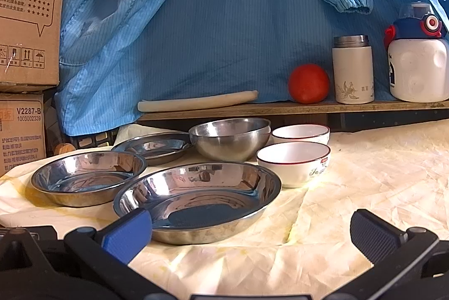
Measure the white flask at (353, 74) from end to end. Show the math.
True size ≈ 10.7 cm
Opposite edges: (351, 35), (355, 104)
Size in the image = √((355 − 351)² + (104 − 35)²) = 69 px
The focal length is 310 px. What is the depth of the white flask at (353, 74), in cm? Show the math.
Distance = focal length × true size ÷ size in the image = 310 × 10.7 ÷ 69 = 48.1 cm
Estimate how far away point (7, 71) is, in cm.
32.3
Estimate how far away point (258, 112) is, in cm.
52.3
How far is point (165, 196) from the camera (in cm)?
33.1
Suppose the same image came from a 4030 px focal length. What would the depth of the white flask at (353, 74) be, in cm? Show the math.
Distance = focal length × true size ÷ size in the image = 4030 × 10.7 ÷ 69 = 624.9 cm
